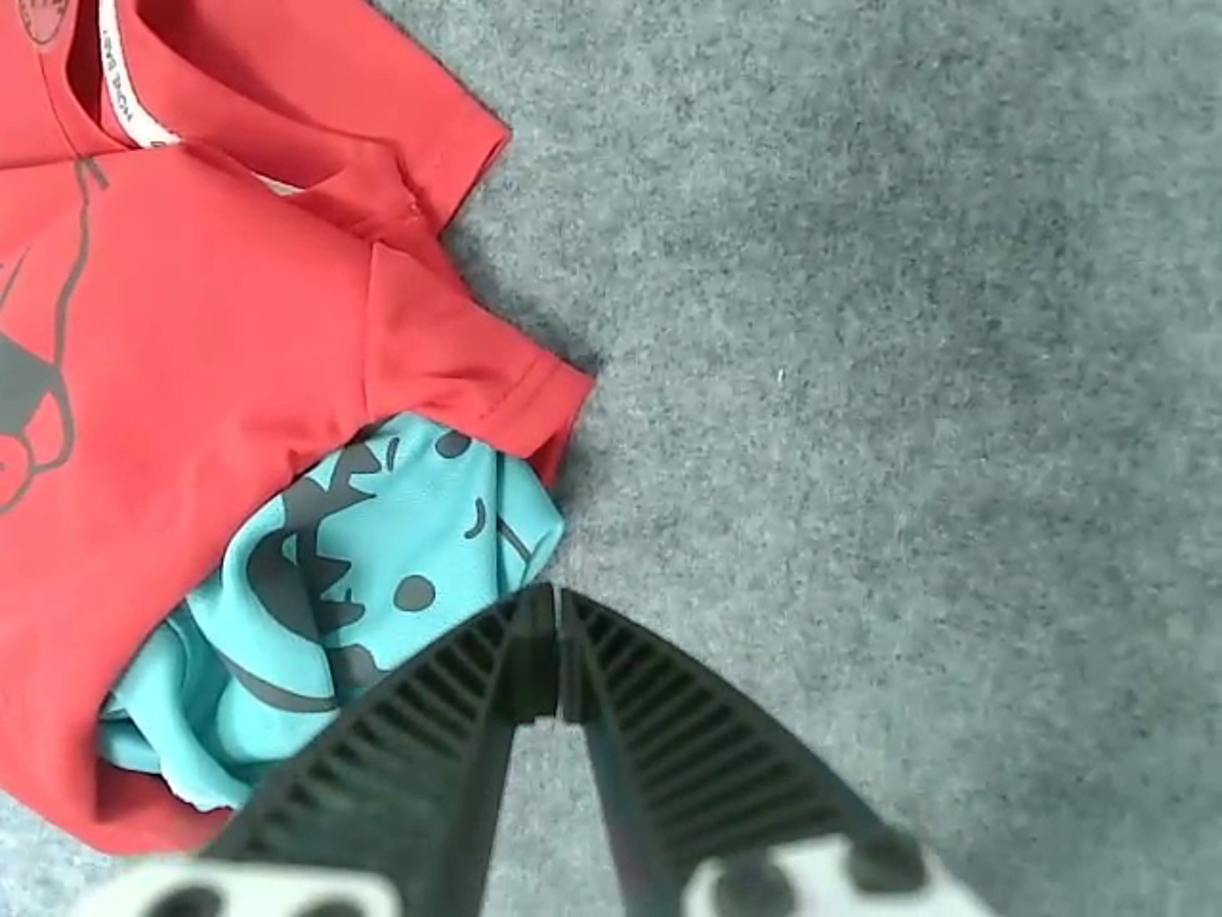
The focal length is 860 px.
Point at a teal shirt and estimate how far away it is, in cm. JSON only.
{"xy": [365, 595], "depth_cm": 22.0}
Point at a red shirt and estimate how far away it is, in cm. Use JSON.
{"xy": [212, 365], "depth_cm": 21.2}
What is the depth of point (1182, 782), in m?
0.253
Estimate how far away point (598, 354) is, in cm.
24.9
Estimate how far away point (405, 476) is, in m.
0.220
